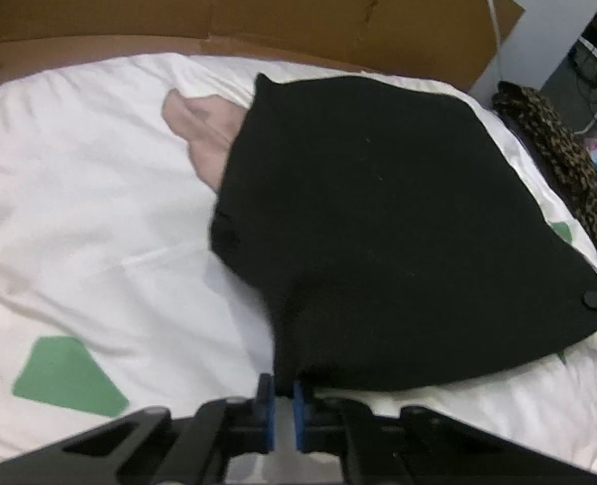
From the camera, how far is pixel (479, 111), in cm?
49.1 centimeters
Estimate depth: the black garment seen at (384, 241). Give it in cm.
22.3 centimeters
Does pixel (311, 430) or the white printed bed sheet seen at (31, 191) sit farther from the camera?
the white printed bed sheet seen at (31, 191)
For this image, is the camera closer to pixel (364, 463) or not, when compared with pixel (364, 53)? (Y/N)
Y
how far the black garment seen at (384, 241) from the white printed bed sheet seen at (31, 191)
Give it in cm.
22.4 centimeters
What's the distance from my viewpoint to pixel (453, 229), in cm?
25.5 centimeters
